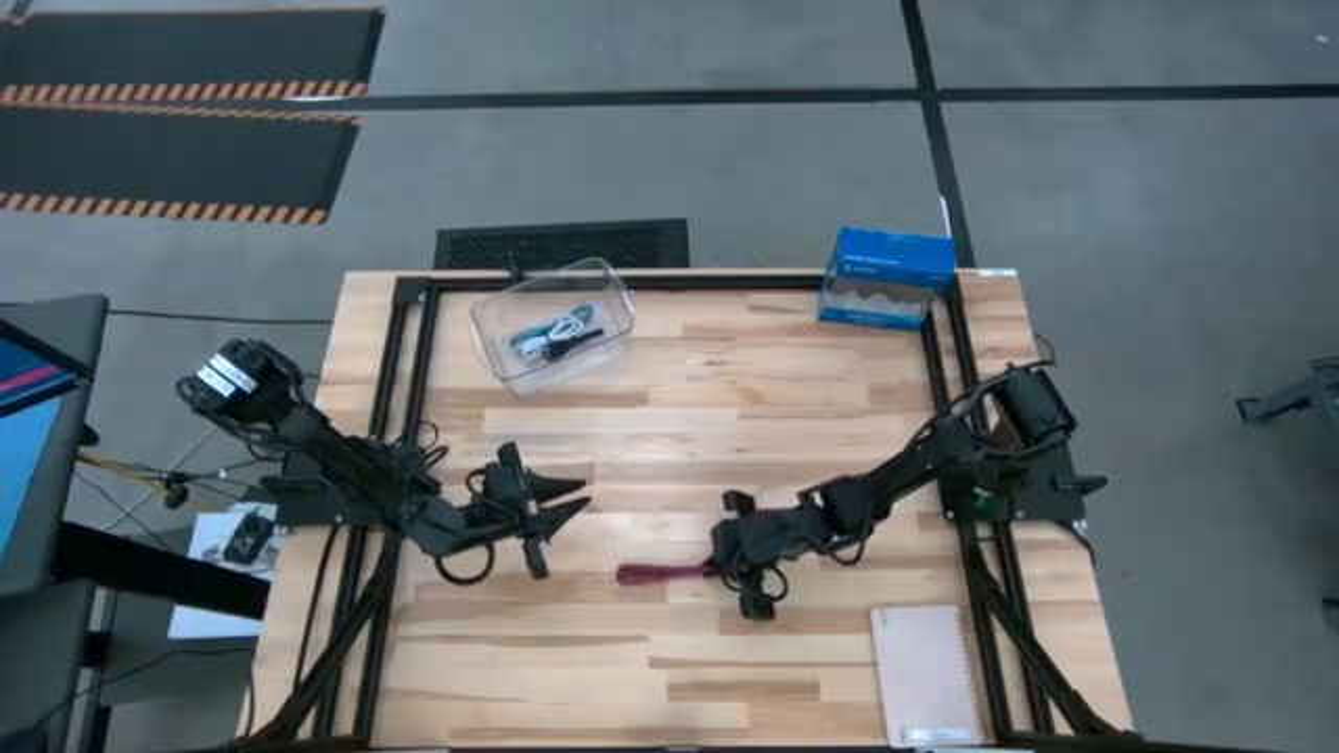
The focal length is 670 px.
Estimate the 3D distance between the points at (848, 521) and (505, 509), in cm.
41.6
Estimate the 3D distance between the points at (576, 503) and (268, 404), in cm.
37.0
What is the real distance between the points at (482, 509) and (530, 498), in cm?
7.1
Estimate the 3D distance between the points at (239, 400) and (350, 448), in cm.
11.9
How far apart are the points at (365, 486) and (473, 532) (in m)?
0.139
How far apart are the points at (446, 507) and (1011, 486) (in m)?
0.728
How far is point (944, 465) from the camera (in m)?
0.698
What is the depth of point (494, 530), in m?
0.832
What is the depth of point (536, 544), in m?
0.804
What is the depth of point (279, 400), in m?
0.733
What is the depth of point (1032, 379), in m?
0.674
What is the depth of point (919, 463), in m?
0.723
